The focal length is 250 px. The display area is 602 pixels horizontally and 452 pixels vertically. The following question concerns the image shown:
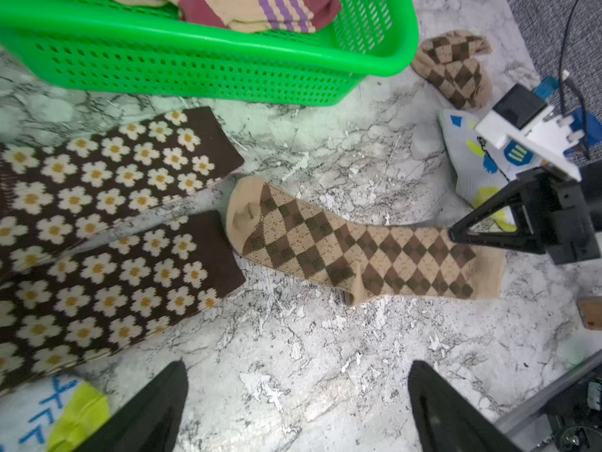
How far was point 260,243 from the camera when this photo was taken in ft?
0.771

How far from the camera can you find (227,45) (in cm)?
16.6

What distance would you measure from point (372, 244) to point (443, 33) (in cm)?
40.8

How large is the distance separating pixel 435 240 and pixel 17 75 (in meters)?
0.430

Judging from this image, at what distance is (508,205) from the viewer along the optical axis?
10.00 inches

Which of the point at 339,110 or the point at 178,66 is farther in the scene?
the point at 339,110

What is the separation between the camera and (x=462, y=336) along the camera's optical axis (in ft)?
0.987

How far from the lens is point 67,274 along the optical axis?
0.173 metres

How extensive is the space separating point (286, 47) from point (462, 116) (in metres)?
0.331

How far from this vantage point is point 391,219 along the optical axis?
306 mm

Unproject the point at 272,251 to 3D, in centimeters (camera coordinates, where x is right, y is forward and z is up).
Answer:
(-2.7, 23.8, -2.3)

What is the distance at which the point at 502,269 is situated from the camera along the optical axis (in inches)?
13.84

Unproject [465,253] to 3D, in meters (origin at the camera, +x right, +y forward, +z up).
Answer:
(0.209, 0.327, -0.033)

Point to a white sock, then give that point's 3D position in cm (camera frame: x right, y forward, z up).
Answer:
[22, 411], at (-16.8, 14.5, -10.5)

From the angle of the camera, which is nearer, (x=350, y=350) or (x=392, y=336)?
(x=350, y=350)

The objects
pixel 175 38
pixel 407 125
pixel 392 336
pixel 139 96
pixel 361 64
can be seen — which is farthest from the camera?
pixel 407 125

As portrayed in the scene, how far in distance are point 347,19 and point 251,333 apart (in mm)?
345

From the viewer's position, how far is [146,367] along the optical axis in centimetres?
18.2
